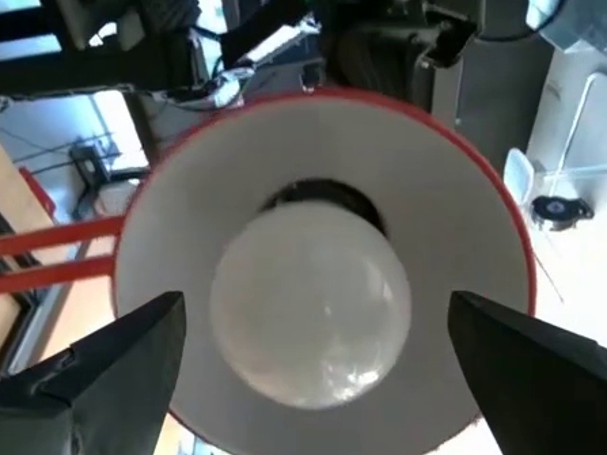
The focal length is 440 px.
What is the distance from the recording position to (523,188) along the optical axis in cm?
222.5

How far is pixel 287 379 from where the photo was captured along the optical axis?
131mm

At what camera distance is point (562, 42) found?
2459 mm

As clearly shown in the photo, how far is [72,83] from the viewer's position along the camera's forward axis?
0.493 metres

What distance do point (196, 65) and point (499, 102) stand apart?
349.8 cm

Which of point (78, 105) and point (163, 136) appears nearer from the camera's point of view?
point (163, 136)

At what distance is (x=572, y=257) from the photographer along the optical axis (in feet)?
10.913

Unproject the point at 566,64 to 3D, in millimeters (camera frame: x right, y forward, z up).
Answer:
(1819, 3146, 1129)

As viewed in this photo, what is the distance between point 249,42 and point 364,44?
268 mm

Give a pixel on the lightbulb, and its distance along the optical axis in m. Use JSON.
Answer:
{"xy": [310, 307], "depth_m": 0.134}

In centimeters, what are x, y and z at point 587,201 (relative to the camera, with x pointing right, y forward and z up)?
(192.1, 308.0, 17.4)

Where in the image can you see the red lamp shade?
(488, 204)

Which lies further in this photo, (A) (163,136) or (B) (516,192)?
(B) (516,192)

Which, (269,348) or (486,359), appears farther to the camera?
(269,348)

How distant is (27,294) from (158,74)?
1.692 feet

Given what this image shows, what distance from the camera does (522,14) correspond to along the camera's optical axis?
302.7 cm

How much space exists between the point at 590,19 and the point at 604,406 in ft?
9.001

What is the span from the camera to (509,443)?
3.33 inches

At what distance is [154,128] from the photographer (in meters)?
0.890
